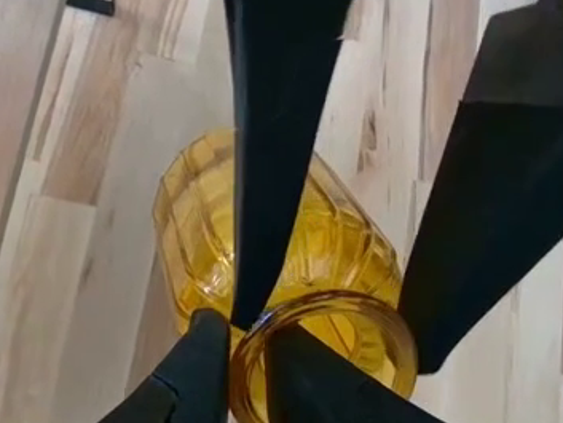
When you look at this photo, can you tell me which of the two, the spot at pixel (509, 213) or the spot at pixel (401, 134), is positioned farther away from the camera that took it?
The spot at pixel (401, 134)

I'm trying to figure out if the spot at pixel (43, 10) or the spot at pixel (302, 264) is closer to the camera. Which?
The spot at pixel (302, 264)

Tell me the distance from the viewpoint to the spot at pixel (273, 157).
Roughly 0.080 m

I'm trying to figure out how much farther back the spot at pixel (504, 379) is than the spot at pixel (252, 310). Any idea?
Roughly 0.298 m

